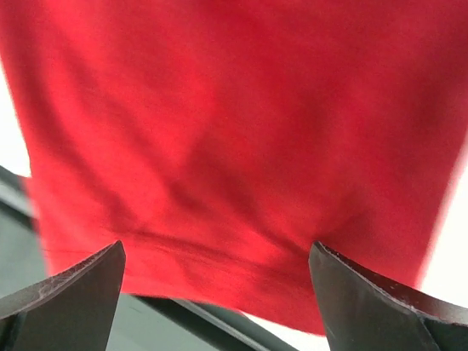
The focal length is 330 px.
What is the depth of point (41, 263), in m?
0.203
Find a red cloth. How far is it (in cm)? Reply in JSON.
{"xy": [218, 135], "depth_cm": 14.1}
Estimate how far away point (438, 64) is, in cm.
10.9
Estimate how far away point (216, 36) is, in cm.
12.3
